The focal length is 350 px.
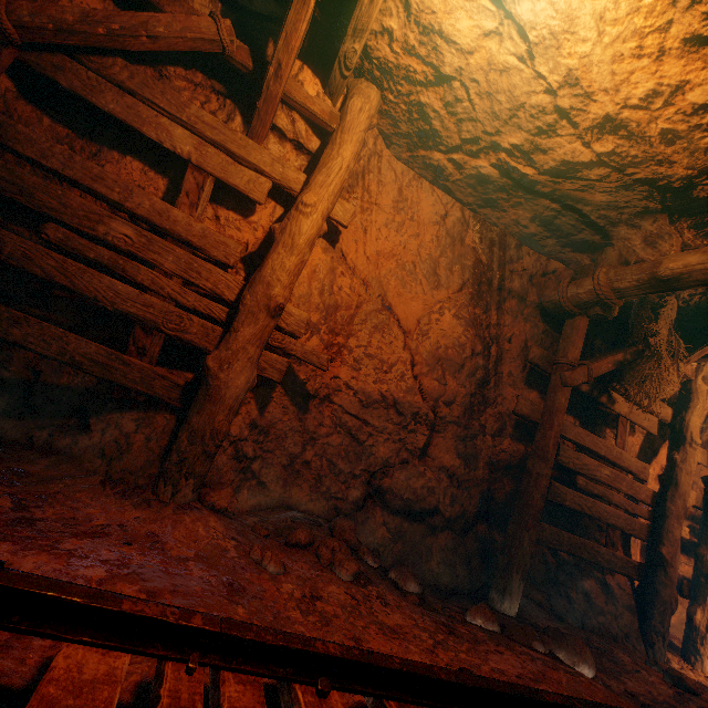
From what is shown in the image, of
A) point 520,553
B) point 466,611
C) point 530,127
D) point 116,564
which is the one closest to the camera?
point 116,564

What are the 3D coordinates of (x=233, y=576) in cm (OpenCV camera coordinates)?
(-76, 142, 225)

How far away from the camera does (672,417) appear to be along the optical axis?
5449mm

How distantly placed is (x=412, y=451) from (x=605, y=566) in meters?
3.13

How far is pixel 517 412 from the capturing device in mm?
4359

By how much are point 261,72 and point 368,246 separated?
6.56 ft

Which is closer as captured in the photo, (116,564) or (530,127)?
(116,564)

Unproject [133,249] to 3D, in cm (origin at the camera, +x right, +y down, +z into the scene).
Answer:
(-187, -89, 300)

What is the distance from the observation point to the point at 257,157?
11.2 feet

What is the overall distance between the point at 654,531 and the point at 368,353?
4.89 meters

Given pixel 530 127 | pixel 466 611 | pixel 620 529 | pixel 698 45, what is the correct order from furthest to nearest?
pixel 620 529 > pixel 530 127 > pixel 466 611 > pixel 698 45

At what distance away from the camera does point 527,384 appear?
496cm

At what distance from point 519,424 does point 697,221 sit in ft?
9.67

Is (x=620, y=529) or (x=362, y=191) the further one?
(x=620, y=529)

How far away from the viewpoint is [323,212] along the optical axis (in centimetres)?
337

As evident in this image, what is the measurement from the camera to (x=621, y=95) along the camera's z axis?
2.84m

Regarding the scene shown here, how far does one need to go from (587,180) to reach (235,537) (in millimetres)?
4716

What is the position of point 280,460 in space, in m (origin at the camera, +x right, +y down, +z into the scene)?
(-0.79, 1.15, 3.80)

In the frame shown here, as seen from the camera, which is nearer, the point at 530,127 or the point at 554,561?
the point at 530,127

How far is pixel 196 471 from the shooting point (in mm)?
2787

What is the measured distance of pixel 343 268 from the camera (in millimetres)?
4121

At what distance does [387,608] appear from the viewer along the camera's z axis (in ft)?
8.66

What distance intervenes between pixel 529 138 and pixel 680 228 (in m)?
2.06
